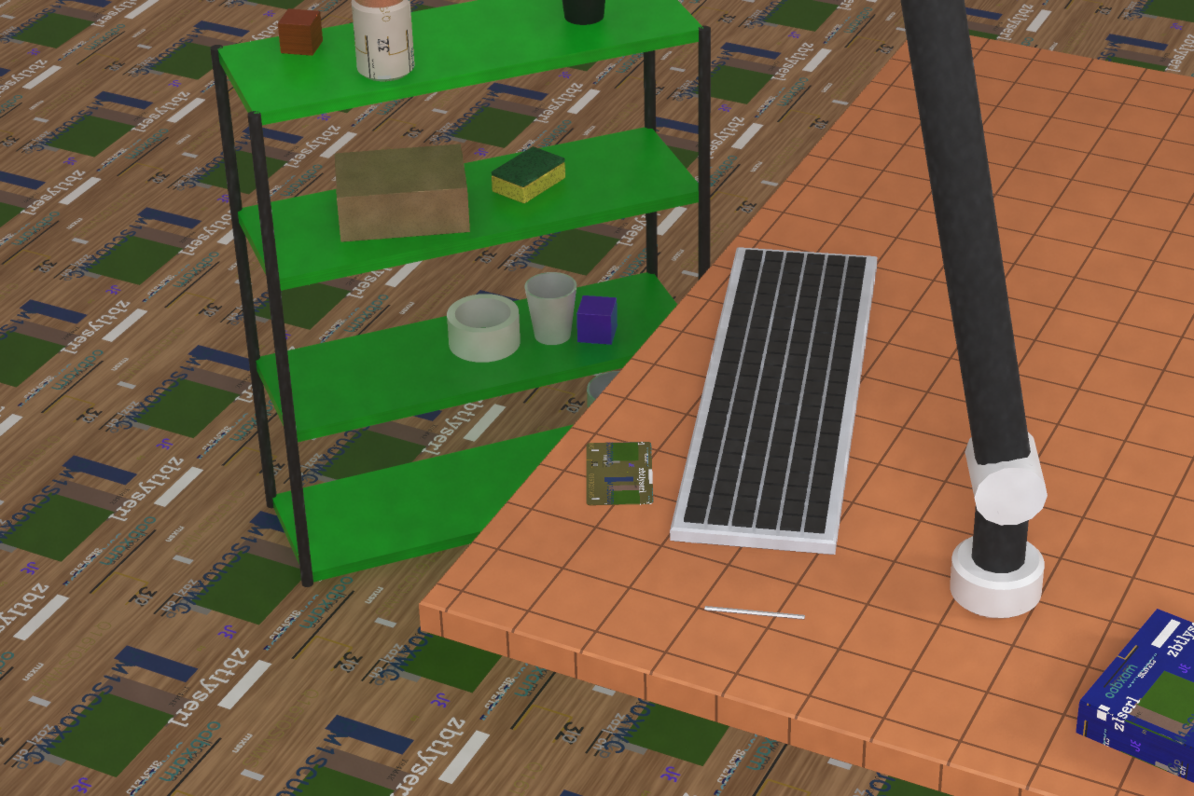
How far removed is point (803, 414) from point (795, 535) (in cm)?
16.2

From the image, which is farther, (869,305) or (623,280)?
(623,280)

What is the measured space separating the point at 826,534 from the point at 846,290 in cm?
35.7

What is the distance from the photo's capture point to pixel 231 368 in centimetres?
382.1

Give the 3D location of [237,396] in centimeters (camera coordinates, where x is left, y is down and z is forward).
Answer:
(54.4, -0.2, 375.7)

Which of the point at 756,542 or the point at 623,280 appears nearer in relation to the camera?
the point at 756,542

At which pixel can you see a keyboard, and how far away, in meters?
(778, 404), 2.087 meters

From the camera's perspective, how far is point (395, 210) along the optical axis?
10.367 feet

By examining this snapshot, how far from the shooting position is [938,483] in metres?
2.01

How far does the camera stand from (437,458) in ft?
11.76

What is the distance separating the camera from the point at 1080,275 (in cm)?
227.1

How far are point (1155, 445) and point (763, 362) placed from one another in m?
0.34

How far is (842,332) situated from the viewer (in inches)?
85.46

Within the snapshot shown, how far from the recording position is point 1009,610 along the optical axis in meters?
1.86

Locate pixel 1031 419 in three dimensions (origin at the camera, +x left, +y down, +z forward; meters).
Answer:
(-0.364, 0.018, 2.084)

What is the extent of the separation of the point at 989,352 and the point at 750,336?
44.4 cm

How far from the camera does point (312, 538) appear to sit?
135.21 inches

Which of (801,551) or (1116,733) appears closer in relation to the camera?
(1116,733)
